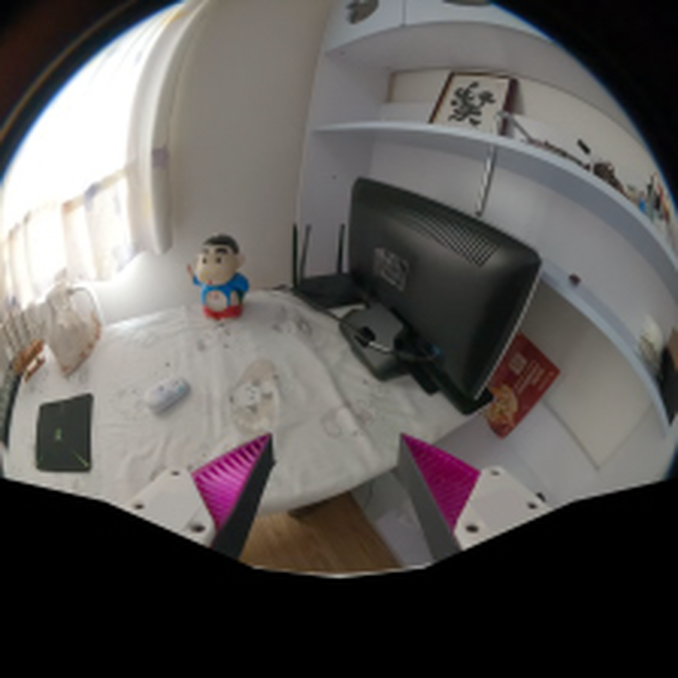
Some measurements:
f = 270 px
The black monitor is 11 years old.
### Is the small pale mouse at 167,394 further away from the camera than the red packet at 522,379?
No

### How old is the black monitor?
11 years old

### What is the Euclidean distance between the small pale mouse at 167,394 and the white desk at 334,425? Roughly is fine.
approx 34 centimetres

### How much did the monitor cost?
The photo doesn't show what the monitor cost, so I can't tell.

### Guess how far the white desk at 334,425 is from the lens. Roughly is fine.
The camera is 49 centimetres from the white desk at 334,425.

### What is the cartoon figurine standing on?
The figurine is standing on the table with the white cover.

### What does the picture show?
A wide-angle view over a gripper shows a white-covered table with a cartoon figurine, a black monitor and a few small items, beside a bright curtained window and white shelves.

